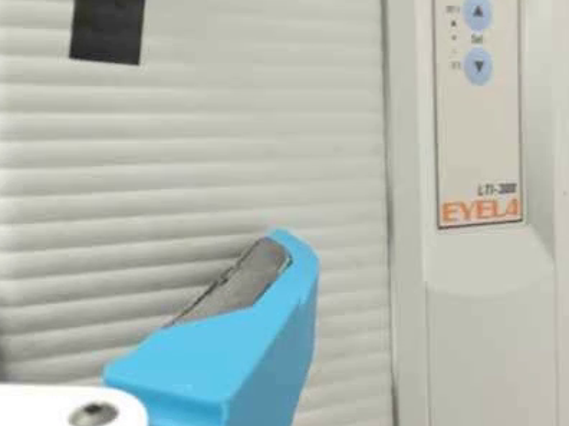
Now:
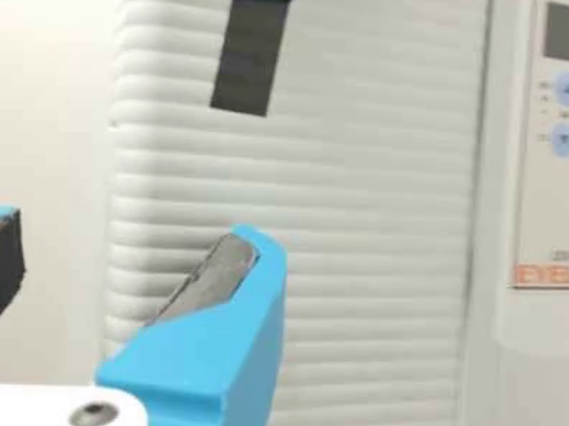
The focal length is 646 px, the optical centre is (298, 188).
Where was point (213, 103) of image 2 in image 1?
[74, 54]
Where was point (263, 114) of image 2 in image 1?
[136, 62]
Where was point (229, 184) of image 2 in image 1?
[105, 144]
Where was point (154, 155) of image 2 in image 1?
[13, 118]
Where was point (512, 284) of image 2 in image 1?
[437, 225]
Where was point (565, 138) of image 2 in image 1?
[480, 64]
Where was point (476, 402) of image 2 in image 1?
[411, 351]
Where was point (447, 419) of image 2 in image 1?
[382, 373]
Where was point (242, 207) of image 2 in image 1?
[124, 169]
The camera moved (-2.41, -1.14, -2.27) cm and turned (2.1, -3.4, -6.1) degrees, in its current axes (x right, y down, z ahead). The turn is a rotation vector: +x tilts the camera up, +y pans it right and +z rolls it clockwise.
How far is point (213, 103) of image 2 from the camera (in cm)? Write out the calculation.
Match in image 1: (74, 54)
Lens distortion: small
Corrected for the turn = (74, 54) rotated by (-2.1, 3.4, 6.1) degrees = (131, 60)
Shift in x = 131 - 213 = -82 px
Pixels from centre = 131 - 298 = -167 px
Depth = (focal length * move right - pixels from centre * move ahead) / shift = (646 * (-2.41) - (-167) * (-2.27)) / (-82) = (-1556.86 - 379.09) / (-82) = -1935.95 / (-82) = 23.6 cm
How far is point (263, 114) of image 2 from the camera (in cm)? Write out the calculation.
Match in image 1: (136, 62)
Lens distortion: small
Corrected for the turn = (136, 62) rotated by (-2.1, 3.4, 6.1) degrees = (190, 74)
Shift in x = 190 - 263 = -73 px
Pixels from centre = 190 - 298 = -108 px
Depth = (focal length * move right - pixels from centre * move ahead) / shift = (646 * (-2.41) - (-108) * (-2.27)) / (-73) = (-1556.86 - 245.16) / (-73) = -1802.02 / (-73) = 24.7 cm
